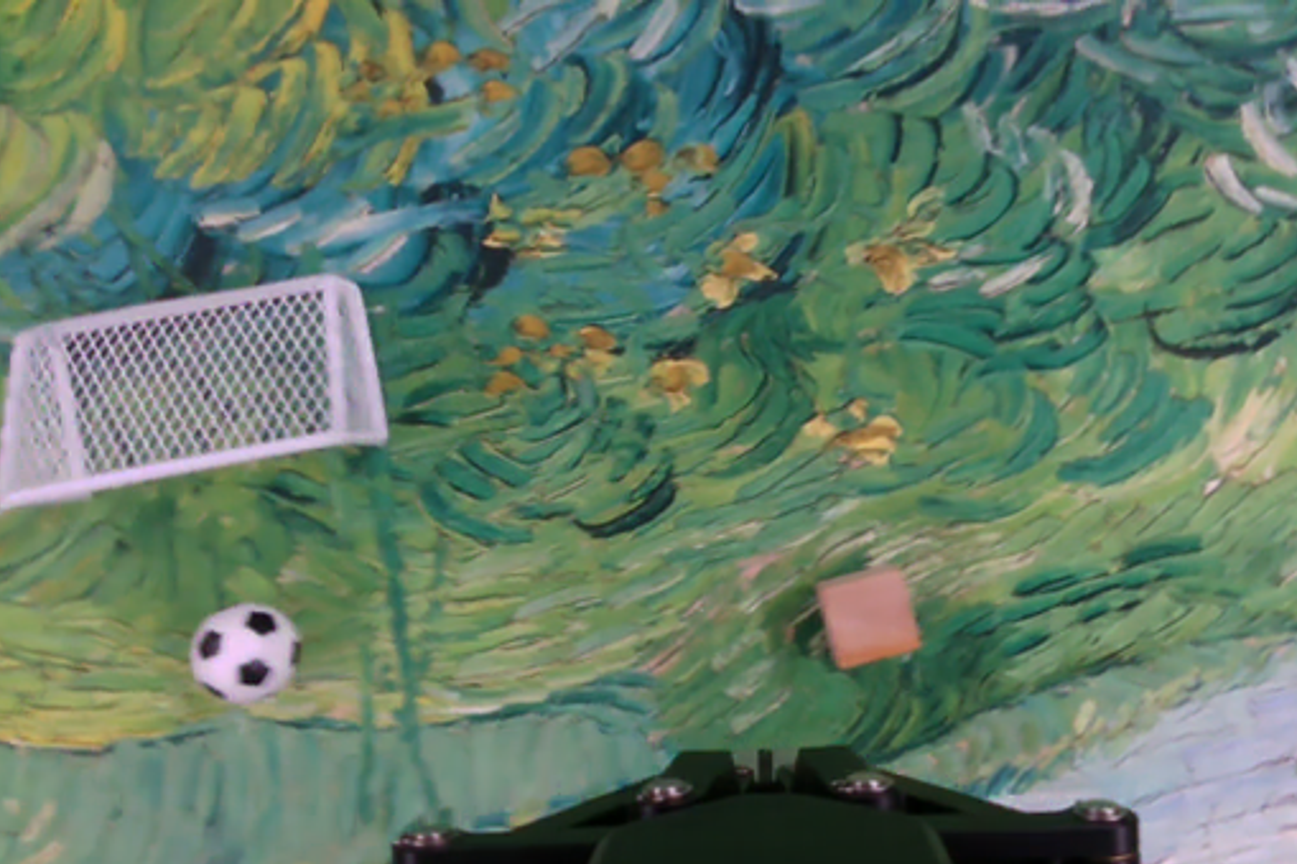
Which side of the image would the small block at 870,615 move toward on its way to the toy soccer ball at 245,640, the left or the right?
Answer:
left
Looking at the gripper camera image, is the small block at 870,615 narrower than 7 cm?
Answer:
yes
